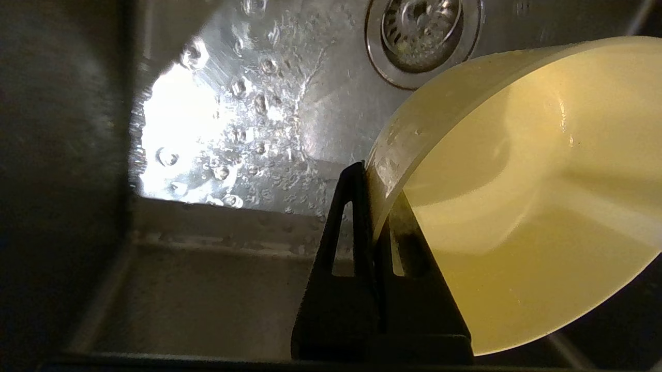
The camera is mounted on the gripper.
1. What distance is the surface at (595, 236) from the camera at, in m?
0.146 meters
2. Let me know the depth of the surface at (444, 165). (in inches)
6.3 inches
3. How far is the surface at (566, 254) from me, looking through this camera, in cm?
15.1 centimeters
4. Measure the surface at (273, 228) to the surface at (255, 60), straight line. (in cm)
17.5 centimeters
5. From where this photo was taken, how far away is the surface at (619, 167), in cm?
13.8 centimeters
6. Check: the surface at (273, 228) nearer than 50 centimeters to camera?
yes
